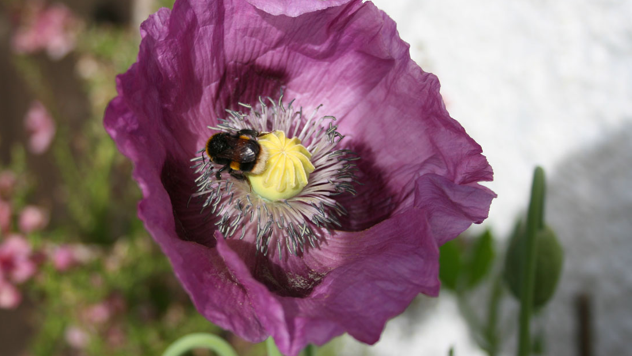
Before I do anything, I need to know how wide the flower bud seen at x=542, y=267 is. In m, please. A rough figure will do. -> Just about 0.02 meters.
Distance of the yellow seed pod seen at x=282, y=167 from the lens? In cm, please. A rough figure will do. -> Depth: 18 centimeters.
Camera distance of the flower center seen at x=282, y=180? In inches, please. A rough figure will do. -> Its depth is about 7 inches.
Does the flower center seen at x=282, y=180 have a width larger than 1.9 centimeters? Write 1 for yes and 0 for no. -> 1
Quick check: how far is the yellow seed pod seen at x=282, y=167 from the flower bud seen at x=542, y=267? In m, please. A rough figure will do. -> Roughly 0.07 meters in a straight line.
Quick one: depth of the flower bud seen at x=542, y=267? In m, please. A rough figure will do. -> Somewhere near 0.19 meters.
